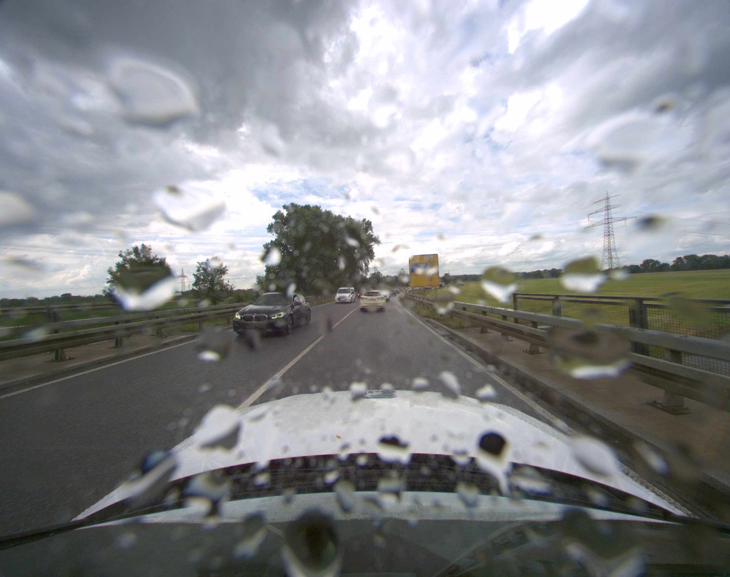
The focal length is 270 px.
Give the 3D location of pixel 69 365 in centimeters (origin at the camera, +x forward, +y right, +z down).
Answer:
(551, -606, 156)

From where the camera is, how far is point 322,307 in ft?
73.7

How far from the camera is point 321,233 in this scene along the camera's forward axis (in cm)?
7098

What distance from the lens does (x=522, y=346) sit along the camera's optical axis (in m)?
6.20

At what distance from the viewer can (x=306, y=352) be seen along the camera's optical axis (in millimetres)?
6610

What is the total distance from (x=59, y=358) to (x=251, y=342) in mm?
4244

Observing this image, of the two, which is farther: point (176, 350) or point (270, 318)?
point (270, 318)

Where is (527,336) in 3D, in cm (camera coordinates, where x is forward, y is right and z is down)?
(546, 314, 97)

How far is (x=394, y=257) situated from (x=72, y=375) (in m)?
35.4

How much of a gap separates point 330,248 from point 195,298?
115 ft

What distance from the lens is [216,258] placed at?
4576 centimetres

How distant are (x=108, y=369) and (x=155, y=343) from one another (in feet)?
8.18

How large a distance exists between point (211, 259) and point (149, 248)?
11126 millimetres

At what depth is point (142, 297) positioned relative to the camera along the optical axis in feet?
97.1

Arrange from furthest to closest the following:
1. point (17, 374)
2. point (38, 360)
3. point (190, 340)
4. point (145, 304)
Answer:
1. point (145, 304)
2. point (190, 340)
3. point (38, 360)
4. point (17, 374)

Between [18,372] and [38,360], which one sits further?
[38,360]

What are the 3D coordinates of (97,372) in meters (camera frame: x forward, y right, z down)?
(5.26, -5.26, 1.63)

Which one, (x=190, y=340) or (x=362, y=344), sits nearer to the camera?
(x=362, y=344)

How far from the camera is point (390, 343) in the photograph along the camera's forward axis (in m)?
7.59

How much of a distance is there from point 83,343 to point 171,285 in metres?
33.4

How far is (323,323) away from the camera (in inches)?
487

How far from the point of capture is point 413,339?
8.17 meters

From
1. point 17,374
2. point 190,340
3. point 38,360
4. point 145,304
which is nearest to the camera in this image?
point 17,374
